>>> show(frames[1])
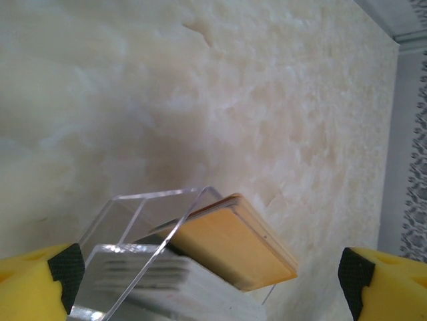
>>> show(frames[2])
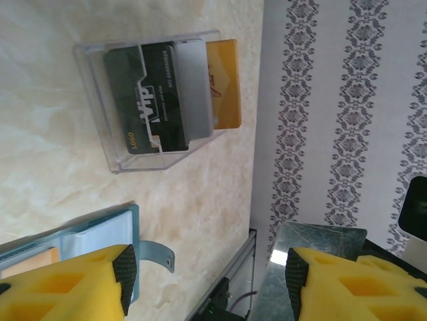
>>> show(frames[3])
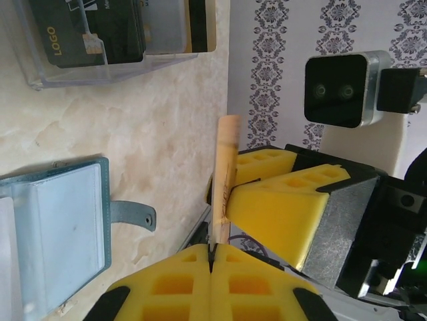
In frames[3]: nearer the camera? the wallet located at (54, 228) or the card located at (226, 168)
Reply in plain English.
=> In the comparison between the wallet located at (54, 228) and the card located at (226, 168), the closer to the camera is the card.
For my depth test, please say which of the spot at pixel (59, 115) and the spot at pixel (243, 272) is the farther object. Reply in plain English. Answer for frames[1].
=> Of the spot at pixel (59, 115) and the spot at pixel (243, 272), the one sitting further away is the spot at pixel (243, 272).
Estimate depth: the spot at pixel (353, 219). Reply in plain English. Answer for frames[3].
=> The spot at pixel (353, 219) lies at roughly 121 millimetres from the camera.
